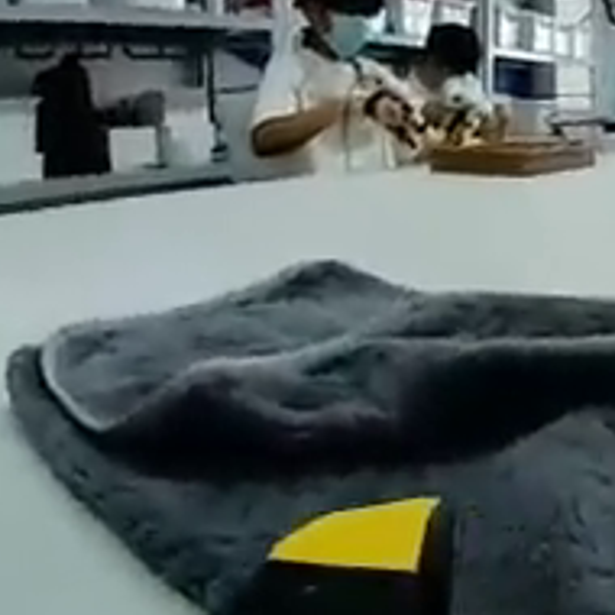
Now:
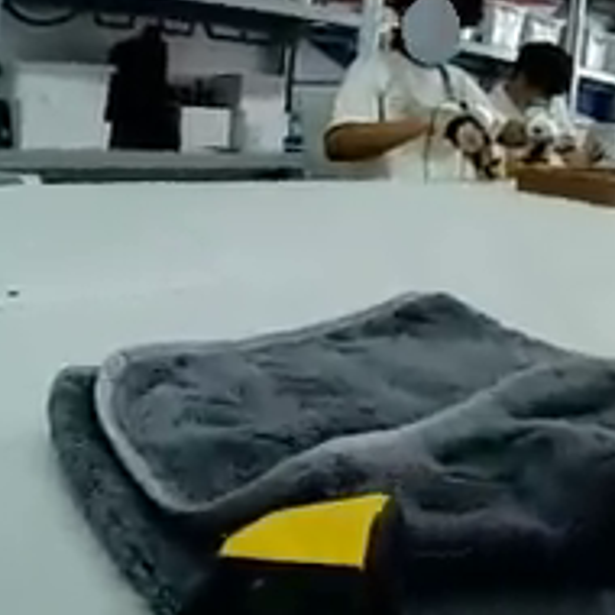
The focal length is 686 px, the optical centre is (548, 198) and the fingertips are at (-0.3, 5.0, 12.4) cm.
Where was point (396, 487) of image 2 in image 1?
[265, 389]
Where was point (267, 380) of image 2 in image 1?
[183, 340]
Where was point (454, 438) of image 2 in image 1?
[318, 358]
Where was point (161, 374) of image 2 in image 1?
[94, 345]
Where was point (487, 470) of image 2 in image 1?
[343, 379]
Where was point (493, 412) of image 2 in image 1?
[358, 340]
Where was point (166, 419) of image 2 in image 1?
[99, 376]
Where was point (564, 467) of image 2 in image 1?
[398, 368]
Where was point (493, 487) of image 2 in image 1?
[346, 390]
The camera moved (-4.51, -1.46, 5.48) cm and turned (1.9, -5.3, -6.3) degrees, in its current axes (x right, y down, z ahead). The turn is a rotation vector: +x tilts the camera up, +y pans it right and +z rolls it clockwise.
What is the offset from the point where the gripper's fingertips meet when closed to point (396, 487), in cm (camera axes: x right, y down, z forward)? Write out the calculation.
In image 1: (265, 389)
Lens distortion: large, but it has little effect on this depth
Corrected for the turn = (265, 389) rotated by (-1.9, 5.3, 6.3) degrees = (315, 379)
Disparity in y = 379 - 487 = -108 px
Pixels from centre = 379 - 198 = 181 px
Depth = (focal length · move down - pixels from centre · move ahead) / disparity = (686 · (-1.46) - 181 · 5.48) / (-108) = (-1001.56 - 991.88) / (-108) = -1993.44 / (-108) = 18.5 cm
Right of the camera ≈ -4.4 cm
Down from the camera ≈ 8.4 cm
From the fingertips = (right, down, depth) - fingertips = (-4.4, 8.4, 18.5) - (-0.3, 5.0, 12.4) = (-4.1, 3.4, 6.1) cm
Between the fingers? no
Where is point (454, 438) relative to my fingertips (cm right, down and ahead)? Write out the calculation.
In image 1: (318, 358)
Lens distortion: too large to triangulate
Estimated depth ≈ 21.3 cm
Right of the camera ≈ -3.1 cm
Down from the camera ≈ 7.8 cm
From the fingertips = (right, down, depth) - fingertips = (-3.1, 7.8, 21.3) - (-0.3, 5.0, 12.4) = (-2.8, 2.8, 8.9) cm
Between the fingers? no
